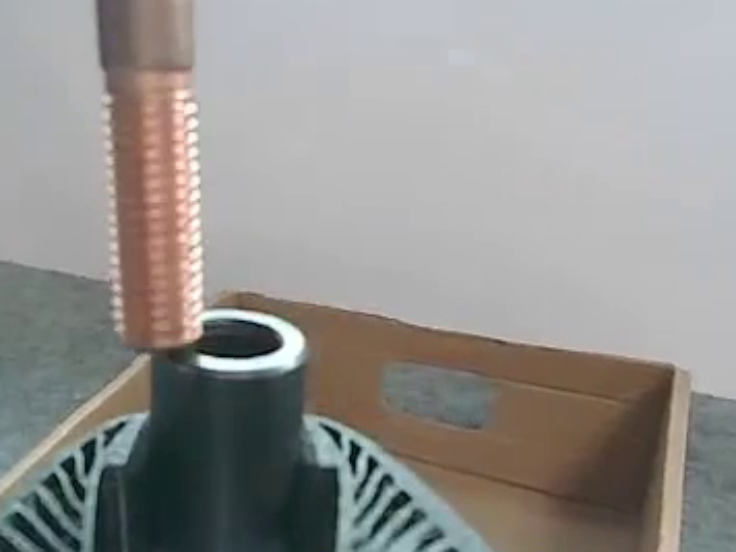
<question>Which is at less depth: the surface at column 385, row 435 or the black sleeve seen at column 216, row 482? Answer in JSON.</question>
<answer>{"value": "black sleeve seen at column 216, row 482"}</answer>
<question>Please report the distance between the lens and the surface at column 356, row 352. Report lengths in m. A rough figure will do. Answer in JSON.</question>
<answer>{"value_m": 0.40}</answer>
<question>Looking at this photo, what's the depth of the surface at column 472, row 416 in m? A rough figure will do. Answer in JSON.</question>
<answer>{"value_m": 0.42}</answer>
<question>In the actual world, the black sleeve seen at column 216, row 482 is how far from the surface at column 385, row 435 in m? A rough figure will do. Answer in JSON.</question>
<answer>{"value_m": 0.31}</answer>
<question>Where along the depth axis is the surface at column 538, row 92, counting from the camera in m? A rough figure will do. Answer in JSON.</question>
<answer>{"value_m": 0.42}</answer>
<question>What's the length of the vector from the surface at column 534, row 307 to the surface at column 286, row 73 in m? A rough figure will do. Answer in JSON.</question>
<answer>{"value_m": 0.17}</answer>
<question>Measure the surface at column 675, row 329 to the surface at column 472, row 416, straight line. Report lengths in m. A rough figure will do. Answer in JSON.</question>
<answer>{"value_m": 0.11}</answer>
